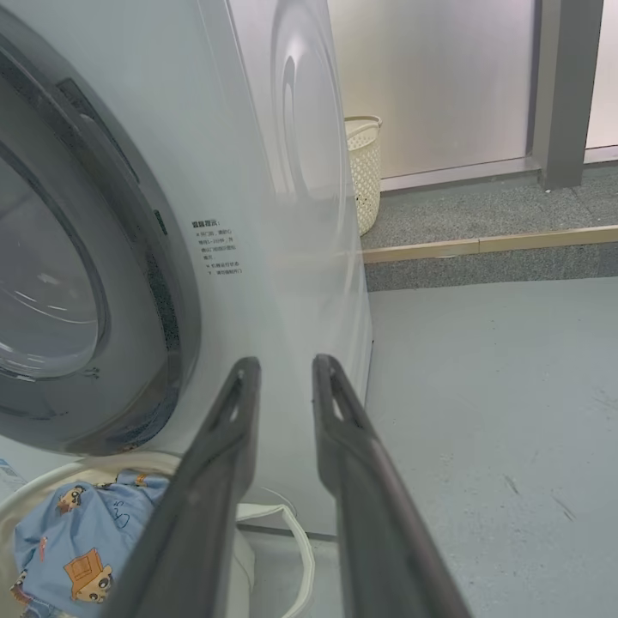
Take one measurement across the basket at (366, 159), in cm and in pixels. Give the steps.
Physical span ≈ 25.6 cm
Edges: (362, 116), (372, 224)
Apparent span = √((372 − 362)² + (224 − 116)²) = 108 px
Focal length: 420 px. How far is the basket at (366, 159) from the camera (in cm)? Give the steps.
Depth = focal length × physical span ÷ apparent span = 420 × 25.6 ÷ 108 = 99.6 cm
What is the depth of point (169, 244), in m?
0.326
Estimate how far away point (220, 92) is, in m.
0.275
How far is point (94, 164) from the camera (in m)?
0.290
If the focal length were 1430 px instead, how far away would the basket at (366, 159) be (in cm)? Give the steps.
Depth = focal length × physical span ÷ apparent span = 1430 × 25.6 ÷ 108 = 339.0 cm
